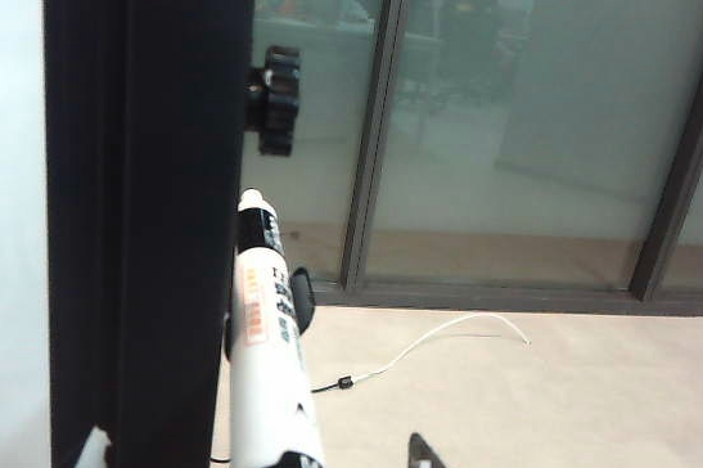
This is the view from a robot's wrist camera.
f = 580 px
up or down in the picture so the gripper points at the black knob at pixel (276,100)
up
In gripper coordinates, how is the marker pen at pixel (270,346) offset from the fingertips?
0 mm right, 1 mm up and 21 mm forward
How far in front of the tool tip does the black knob at pixel (276,100) sit along the gripper's axis, ignoring sideways offset?
43 mm
